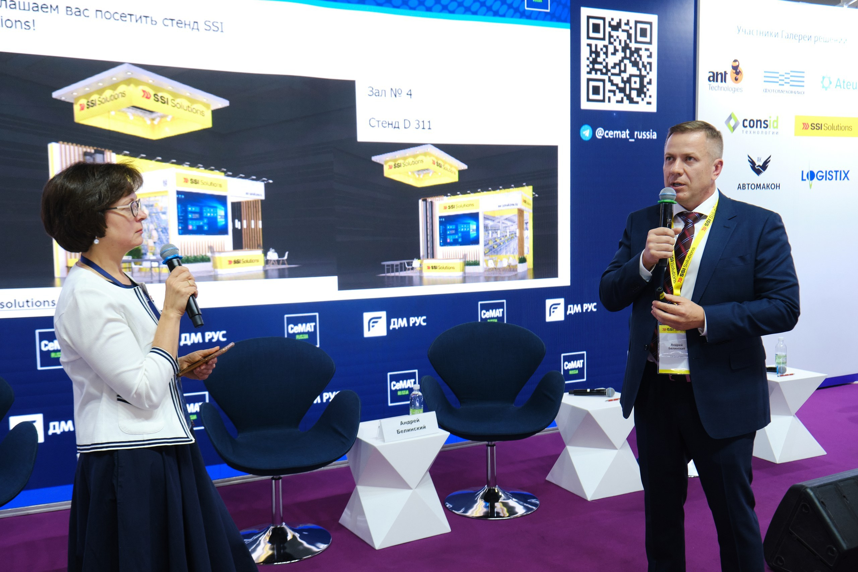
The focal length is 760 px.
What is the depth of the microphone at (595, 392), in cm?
428.1
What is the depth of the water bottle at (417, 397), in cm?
370.4
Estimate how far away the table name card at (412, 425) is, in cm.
356.6
